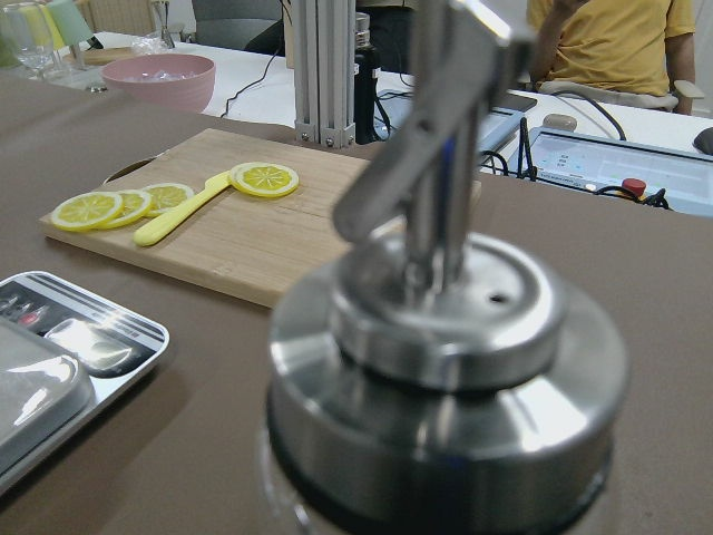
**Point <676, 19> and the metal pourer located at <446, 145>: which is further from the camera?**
Point <676, 19> is deeper.

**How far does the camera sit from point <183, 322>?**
Point <183, 322> sits about 358 millimetres away.

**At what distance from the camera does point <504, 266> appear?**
Depth: 164 millimetres.

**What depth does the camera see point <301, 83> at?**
576 millimetres from the camera.

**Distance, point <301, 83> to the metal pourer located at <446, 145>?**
I get 491 millimetres.

